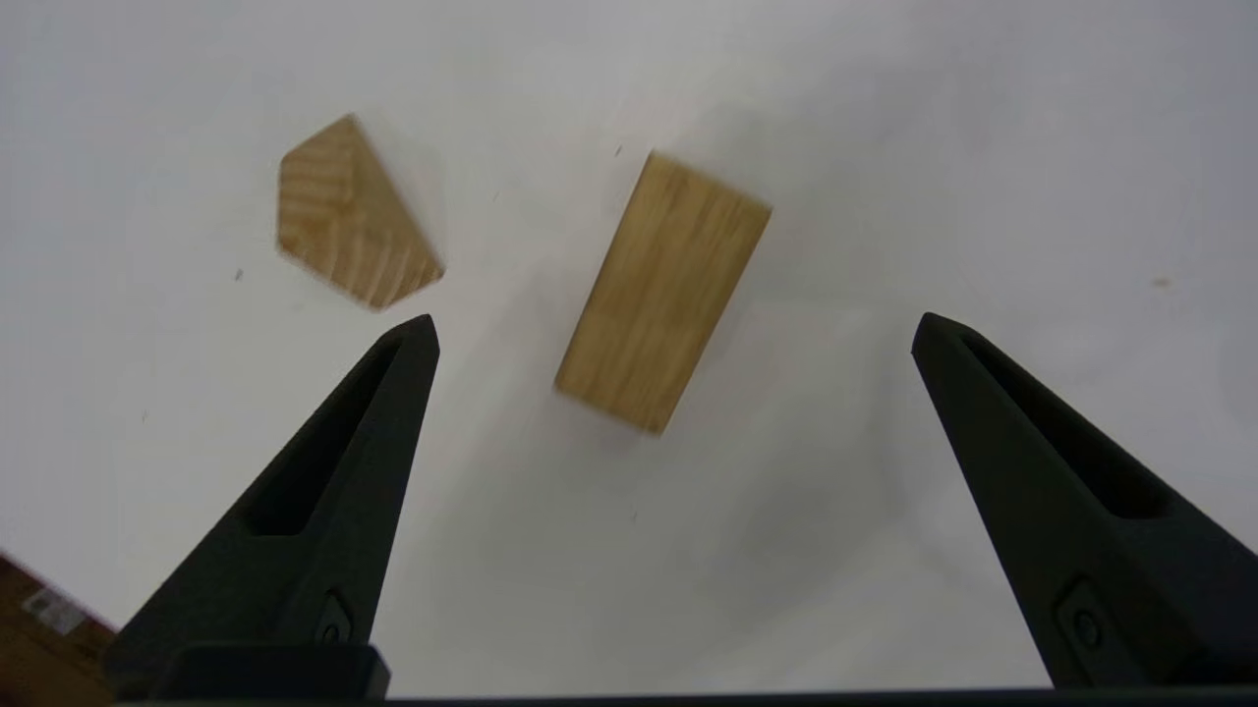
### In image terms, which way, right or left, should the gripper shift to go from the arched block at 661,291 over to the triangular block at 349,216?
left

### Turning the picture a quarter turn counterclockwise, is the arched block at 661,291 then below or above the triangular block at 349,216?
above

